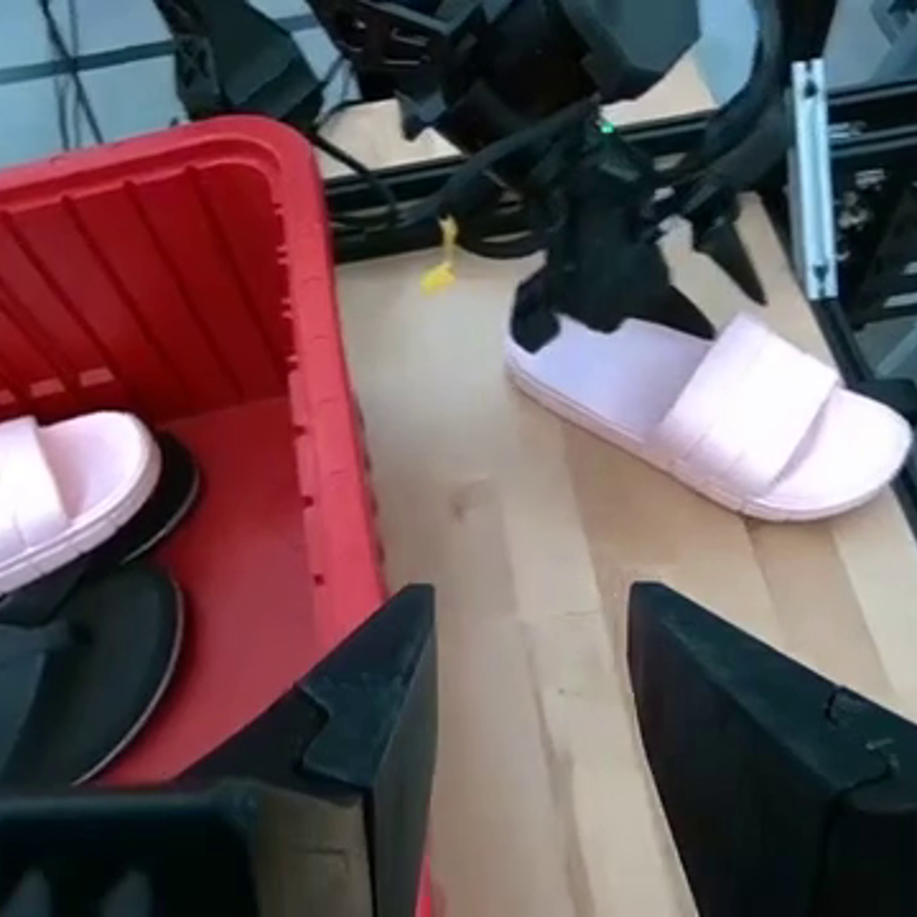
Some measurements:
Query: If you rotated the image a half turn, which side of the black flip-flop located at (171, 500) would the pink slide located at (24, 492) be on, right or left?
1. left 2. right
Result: 2.
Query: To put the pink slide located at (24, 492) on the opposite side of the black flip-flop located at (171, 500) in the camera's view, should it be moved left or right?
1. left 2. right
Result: 2.
